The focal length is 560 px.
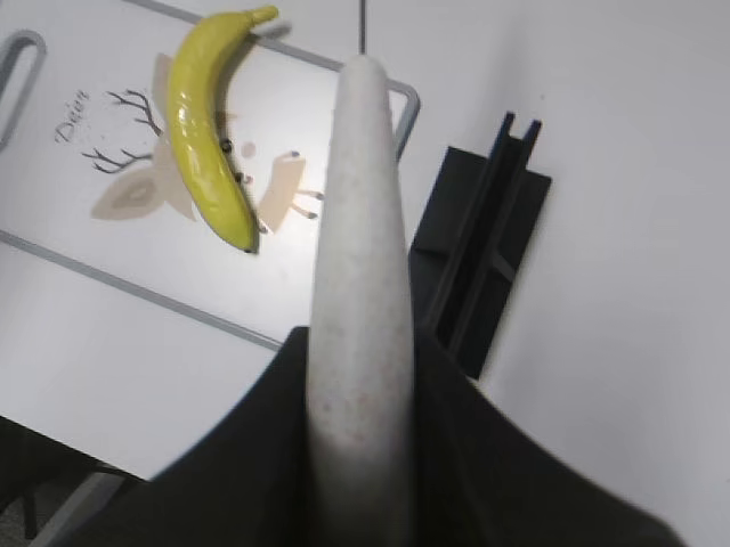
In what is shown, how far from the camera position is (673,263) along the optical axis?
1.274 feet

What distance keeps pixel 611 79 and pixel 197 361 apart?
0.366 m

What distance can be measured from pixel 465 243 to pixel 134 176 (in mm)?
279

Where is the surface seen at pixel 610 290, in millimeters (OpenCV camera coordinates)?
(170, 26, 393)

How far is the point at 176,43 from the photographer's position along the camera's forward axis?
435mm

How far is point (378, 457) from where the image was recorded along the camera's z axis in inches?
3.49

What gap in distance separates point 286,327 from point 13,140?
26.7cm

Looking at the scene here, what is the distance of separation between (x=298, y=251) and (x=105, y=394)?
18.7 centimetres

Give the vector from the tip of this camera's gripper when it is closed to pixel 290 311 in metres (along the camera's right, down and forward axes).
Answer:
(-0.056, 0.019, 0.292)

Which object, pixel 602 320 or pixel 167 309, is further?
pixel 167 309

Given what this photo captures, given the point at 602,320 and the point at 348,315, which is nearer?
the point at 348,315

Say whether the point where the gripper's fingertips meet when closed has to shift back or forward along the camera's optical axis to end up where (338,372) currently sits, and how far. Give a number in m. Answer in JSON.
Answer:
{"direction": "back", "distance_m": 0.030}

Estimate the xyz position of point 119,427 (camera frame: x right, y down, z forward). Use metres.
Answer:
(-0.189, 0.134, 0.430)

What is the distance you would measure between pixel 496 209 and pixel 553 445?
0.199m

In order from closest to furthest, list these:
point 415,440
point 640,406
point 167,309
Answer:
point 415,440 < point 640,406 < point 167,309

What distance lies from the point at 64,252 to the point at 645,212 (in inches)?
17.02

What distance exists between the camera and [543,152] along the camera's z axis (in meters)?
0.403

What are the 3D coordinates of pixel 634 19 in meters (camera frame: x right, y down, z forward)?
(0.189, -0.164, 0.399)

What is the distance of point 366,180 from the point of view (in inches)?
4.25

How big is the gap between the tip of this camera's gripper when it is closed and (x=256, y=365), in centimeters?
31.5

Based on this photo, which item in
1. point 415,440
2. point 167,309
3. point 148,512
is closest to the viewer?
point 148,512

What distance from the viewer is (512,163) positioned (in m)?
0.290

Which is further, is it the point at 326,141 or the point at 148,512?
the point at 326,141

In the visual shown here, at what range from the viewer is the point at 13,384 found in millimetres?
443

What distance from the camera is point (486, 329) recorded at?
39.7 centimetres

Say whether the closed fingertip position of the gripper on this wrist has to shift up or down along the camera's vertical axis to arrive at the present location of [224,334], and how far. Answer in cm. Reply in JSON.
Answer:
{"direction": "down", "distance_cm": 3.7}

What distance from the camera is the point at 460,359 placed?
399 mm
